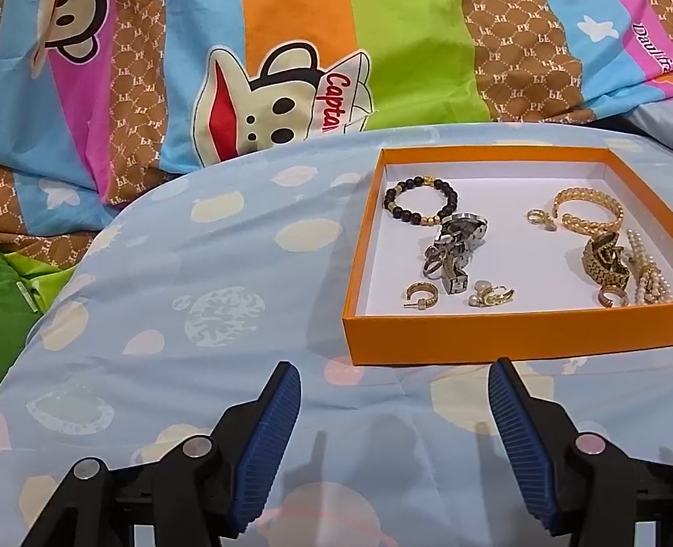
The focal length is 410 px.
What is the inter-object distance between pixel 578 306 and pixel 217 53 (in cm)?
43.5

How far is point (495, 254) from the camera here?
0.796 ft

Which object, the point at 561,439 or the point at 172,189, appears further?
the point at 172,189

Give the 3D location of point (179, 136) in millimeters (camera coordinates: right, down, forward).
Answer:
(-193, -160, 439)

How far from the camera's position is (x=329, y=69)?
427 millimetres

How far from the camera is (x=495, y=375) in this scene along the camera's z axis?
0.11 meters

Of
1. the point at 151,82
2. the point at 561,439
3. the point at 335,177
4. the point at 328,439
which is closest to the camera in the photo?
the point at 561,439

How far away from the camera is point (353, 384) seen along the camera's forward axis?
18.3cm

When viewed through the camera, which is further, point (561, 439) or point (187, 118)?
point (187, 118)

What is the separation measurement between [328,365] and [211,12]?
0.42m

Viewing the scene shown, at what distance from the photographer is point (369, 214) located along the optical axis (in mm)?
257

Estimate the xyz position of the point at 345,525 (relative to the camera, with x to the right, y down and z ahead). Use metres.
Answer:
(0.000, 0.094, 0.130)

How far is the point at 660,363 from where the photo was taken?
14.7 centimetres

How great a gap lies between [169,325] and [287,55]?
13.32 inches

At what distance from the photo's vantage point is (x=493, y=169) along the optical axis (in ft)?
1.05

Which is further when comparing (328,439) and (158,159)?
(158,159)

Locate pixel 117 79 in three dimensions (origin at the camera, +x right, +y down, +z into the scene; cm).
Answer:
(-32.0, -26.7, 46.4)

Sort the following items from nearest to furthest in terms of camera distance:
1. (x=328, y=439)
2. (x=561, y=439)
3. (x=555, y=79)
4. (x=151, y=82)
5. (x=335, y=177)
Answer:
(x=561, y=439) < (x=328, y=439) < (x=335, y=177) < (x=555, y=79) < (x=151, y=82)

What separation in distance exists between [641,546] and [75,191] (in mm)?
625

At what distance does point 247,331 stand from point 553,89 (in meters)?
0.45

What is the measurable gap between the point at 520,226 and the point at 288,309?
0.553 ft

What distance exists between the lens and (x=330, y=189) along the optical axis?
34.2cm

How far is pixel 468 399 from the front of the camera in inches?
6.42
